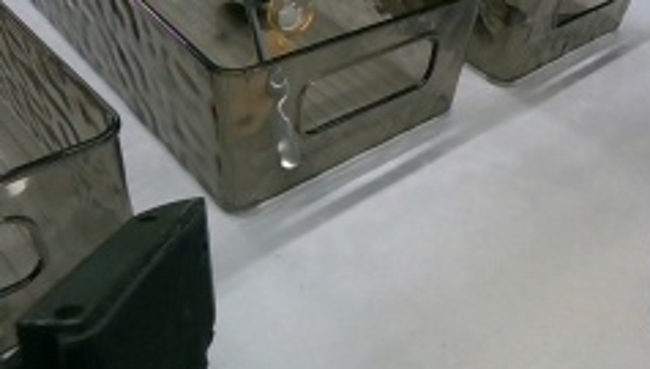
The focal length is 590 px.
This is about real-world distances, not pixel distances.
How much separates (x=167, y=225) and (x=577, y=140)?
296mm

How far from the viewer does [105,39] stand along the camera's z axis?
30.1 cm

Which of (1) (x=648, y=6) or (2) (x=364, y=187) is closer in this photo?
(2) (x=364, y=187)

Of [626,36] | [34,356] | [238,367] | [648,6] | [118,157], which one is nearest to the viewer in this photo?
[34,356]

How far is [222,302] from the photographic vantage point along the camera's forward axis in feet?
0.778

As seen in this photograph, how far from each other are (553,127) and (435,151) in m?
0.080

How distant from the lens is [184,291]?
0.279 ft

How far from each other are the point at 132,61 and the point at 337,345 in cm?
16.1

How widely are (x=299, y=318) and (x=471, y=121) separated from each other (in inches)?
6.40

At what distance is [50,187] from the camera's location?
0.185 meters

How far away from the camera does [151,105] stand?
0.287 m

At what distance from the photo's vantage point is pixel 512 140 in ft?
1.061

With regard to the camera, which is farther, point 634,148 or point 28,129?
point 634,148

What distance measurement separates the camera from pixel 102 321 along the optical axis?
65 mm

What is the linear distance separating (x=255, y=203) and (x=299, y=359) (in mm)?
78

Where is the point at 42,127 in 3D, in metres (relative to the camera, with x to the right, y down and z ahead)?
(-0.122, -0.025, 0.272)

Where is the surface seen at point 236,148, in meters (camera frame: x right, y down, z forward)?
(-0.035, -0.014, 0.243)

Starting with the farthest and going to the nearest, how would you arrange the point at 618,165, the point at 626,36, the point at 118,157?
the point at 626,36, the point at 618,165, the point at 118,157

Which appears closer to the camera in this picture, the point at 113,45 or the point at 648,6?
the point at 113,45

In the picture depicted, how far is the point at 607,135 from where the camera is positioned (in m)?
0.335

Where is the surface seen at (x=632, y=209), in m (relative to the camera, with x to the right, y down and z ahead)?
(0.159, 0.013, 0.290)

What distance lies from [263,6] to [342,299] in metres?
0.211

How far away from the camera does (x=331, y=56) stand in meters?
0.242
